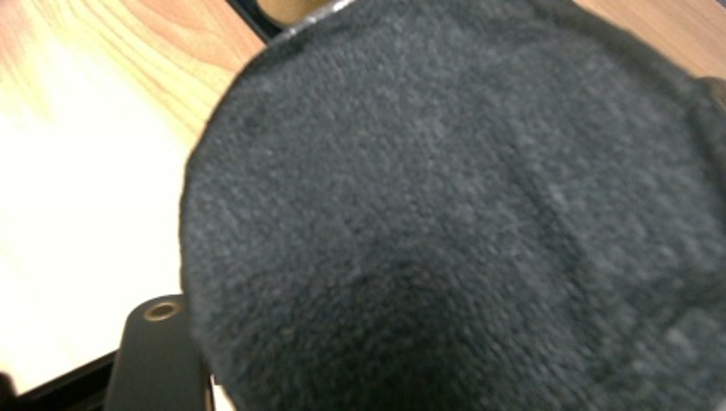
Work out how far the spot at [127, 132] is from the camera's viewpoint. In centimeters, please. A rough figure will do. Return JSON. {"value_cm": 25}
Estimate, in the real 3D scene, the distance from the spot at [117, 59] to the spot at [57, 177]. In centimeters, please. A rough figure will do. Return JSON. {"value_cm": 9}
How far does the camera sit from the spot at [113, 93], in centimeters? A rough figure will do. Return JSON. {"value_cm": 26}
Between the spot at [127, 132] and the spot at [170, 69], how far is it, in centimeters? A rough figure will do. Return JSON. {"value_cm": 6}
Can you tell how far the spot at [40, 48] is from the camera, in centimeters? A rough figure will do. Return JSON. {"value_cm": 26}
Give the depth of the spot at [57, 177] relative to the camera. In centimeters, please. A rough figure will do. Return JSON. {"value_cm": 23}
Depth reading at the spot at [170, 69], in centimeters? A rough figure will do. Return JSON. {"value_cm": 26}
Work out how far the spot at [117, 59] is from the camera's viewpoint. In centimeters, please. A rough figure will do. Return JSON. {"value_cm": 26}
